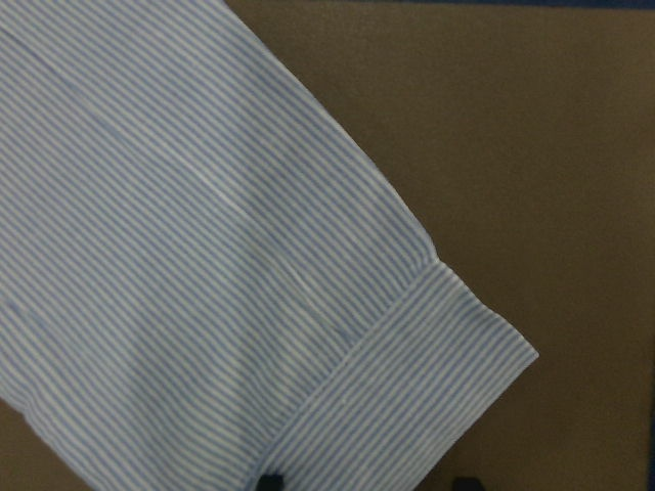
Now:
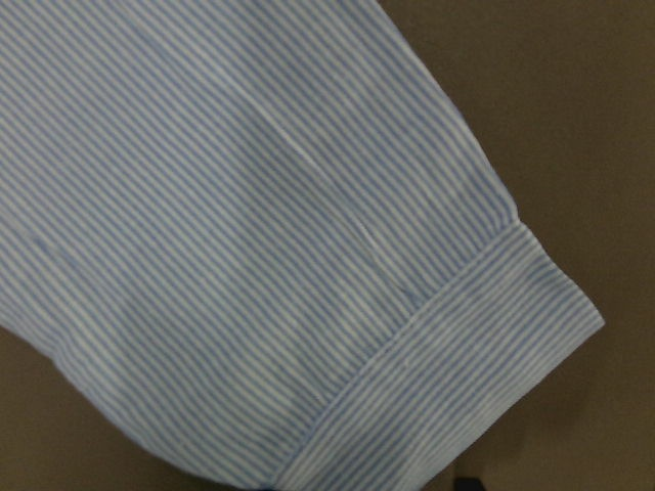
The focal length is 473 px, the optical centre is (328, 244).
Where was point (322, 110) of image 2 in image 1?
[254, 172]
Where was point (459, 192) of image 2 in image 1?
[380, 235]
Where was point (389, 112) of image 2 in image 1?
[312, 168]
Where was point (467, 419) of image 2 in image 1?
[410, 457]
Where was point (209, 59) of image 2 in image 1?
[155, 137]
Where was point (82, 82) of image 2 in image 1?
[50, 164]
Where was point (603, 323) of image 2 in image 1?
[537, 355]
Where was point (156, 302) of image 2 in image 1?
[113, 354]
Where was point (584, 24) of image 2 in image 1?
[481, 77]
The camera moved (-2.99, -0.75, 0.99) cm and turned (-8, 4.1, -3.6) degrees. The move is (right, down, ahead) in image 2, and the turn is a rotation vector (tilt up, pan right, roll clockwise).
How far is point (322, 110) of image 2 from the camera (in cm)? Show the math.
Match in image 1: (254, 172)
Lens distortion: small
Without the rotation = (254, 172) rotated by (8, -4.1, 3.6) degrees = (223, 95)
Disparity in x = 223 - 322 = -99 px
Pixels from centre = 223 - 328 = -105 px
Depth = (focal length * move right - pixels from centre * move ahead) / disparity = (473 * (-2.99) - (-105) * 0.99) / (-99) = (-1414.27 - (-103.95)) / (-99) = -1310.32 / (-99) = 13.2 cm
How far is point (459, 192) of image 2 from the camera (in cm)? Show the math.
Match in image 1: (380, 235)
Lens distortion: small
Without the rotation = (380, 235) rotated by (8, -4.1, 3.6) degrees = (349, 171)
Disparity in x = 349 - 459 = -110 px
Pixels from centre = 349 - 328 = 21 px
Depth = (focal length * move right - pixels from centre * move ahead) / disparity = (473 * (-2.99) - 21 * 0.99) / (-110) = (-1414.27 - 20.79) / (-110) = -1435.06 / (-110) = 13.0 cm
